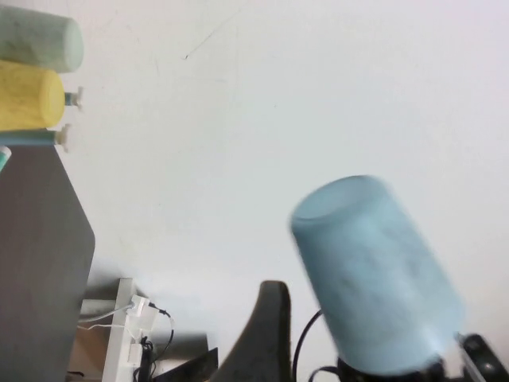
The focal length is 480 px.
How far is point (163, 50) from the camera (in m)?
0.674
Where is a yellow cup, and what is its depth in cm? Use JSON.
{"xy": [33, 95], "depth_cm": 48.3}
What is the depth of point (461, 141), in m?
0.813
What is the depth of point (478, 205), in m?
0.955
